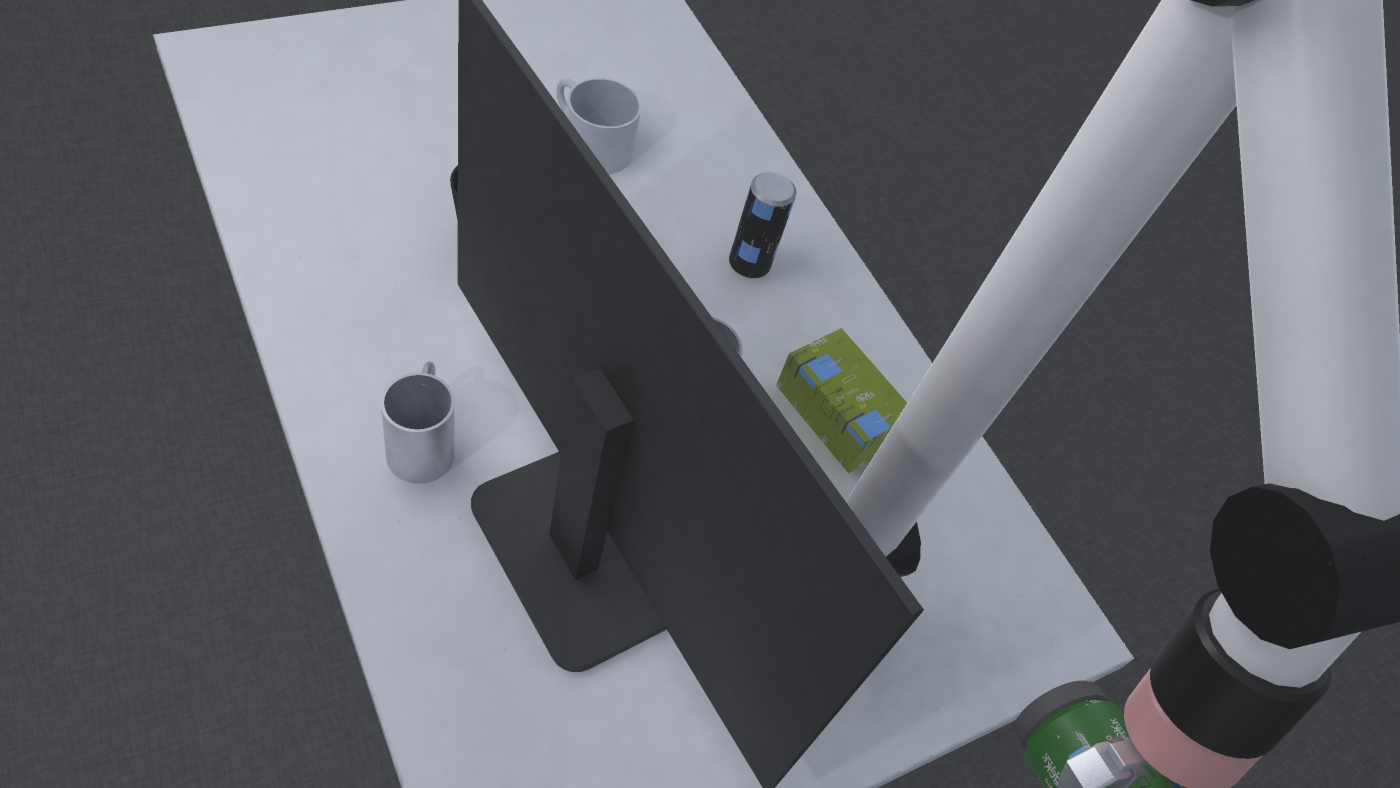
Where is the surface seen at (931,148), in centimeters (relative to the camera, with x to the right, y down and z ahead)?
(58.6, -62.1, 281.9)

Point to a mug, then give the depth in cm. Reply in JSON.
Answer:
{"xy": [603, 111], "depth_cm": 143.9}

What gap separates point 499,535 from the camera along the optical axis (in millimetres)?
1093

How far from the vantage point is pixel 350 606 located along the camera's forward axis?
1.037 metres

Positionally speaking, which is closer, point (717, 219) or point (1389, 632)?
point (717, 219)

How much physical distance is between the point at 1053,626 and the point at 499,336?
0.642 metres

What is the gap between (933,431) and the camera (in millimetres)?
818

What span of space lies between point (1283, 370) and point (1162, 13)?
182 mm

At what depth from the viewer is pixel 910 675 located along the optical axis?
1098mm

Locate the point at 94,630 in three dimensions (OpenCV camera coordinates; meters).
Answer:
(-0.968, 0.378, 1.781)

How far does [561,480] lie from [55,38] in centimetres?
217.1

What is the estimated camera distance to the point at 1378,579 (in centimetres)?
50.4

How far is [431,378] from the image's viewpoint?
1081 mm

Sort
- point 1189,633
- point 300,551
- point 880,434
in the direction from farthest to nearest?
point 300,551
point 880,434
point 1189,633

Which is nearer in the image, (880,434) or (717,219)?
(880,434)

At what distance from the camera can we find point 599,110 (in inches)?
56.61

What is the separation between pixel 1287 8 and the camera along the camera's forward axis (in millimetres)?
480

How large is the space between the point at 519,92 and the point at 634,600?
19.50 inches

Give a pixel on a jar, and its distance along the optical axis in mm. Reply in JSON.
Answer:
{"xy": [1072, 730], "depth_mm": 707}
